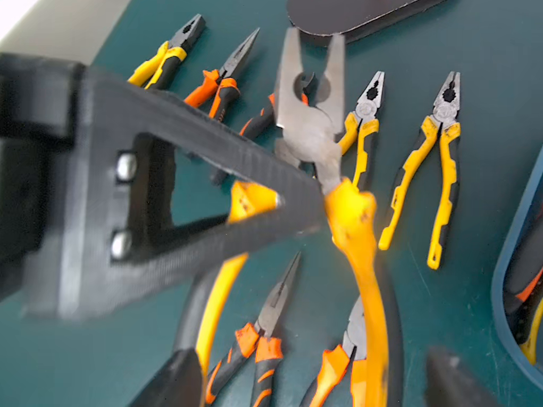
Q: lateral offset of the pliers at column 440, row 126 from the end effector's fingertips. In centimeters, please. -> Should be 12.6 centimeters right.
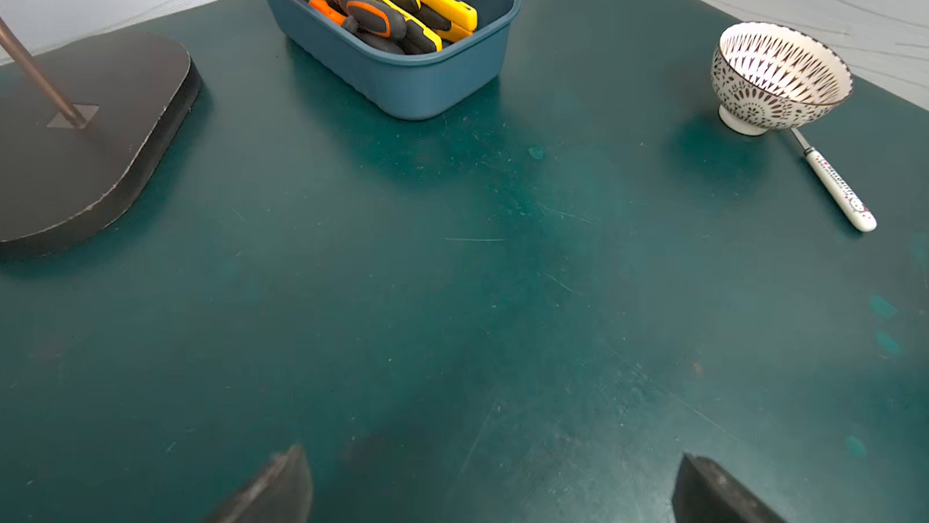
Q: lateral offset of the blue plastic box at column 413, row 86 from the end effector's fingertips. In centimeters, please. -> Should be 6.3 centimeters left.
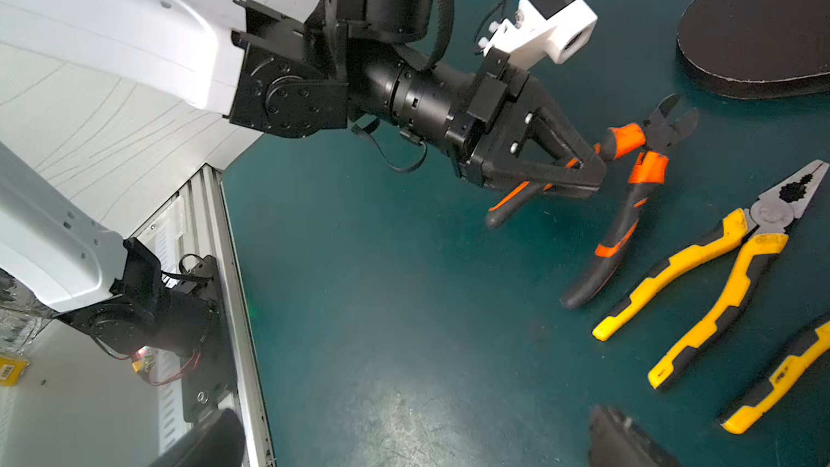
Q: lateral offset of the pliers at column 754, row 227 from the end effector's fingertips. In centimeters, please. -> Should be 23.0 centimeters right.
